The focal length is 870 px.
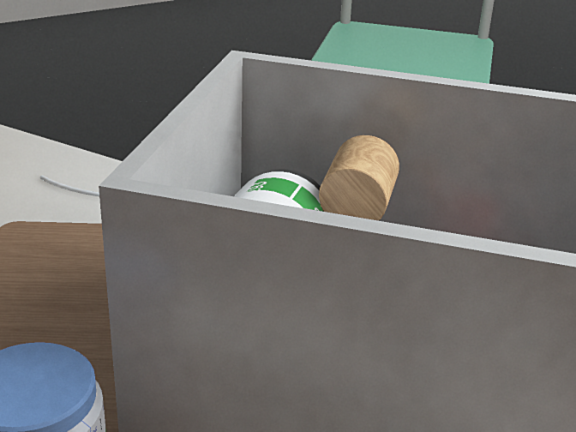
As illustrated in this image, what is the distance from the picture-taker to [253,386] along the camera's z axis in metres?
0.580

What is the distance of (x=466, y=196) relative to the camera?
2.441 ft

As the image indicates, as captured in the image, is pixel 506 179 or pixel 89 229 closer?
pixel 506 179

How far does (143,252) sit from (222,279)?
53mm

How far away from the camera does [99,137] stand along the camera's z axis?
2789mm

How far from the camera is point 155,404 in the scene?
0.613 meters

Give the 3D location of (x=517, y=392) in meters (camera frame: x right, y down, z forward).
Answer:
(0.138, 0.106, 0.525)

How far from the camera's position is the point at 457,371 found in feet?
1.738

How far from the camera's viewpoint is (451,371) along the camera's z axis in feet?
1.742

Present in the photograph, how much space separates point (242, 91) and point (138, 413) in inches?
11.38

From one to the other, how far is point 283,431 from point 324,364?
2.75 inches

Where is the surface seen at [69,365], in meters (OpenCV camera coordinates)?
(-0.140, 0.096, 0.555)

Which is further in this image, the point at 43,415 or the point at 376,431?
the point at 376,431

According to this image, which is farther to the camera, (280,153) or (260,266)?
(280,153)

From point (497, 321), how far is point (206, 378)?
20.2 cm

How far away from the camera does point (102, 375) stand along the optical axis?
71.2cm

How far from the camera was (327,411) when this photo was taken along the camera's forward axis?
573 mm

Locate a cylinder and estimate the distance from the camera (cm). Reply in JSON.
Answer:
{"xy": [360, 178], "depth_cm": 65.7}
